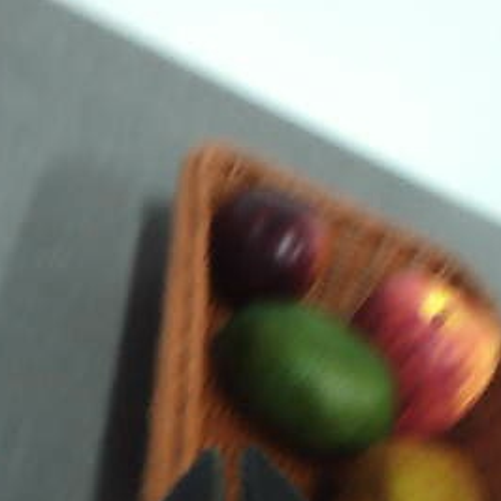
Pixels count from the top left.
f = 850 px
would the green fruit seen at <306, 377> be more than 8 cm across no
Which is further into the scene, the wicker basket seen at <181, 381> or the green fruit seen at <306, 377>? the green fruit
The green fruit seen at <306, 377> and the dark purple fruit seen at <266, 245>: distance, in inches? about 3.4 in
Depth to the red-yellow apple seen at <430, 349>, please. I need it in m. about 0.384 m
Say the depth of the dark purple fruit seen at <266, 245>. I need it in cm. about 41.1 cm
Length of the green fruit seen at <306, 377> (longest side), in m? about 0.083 m
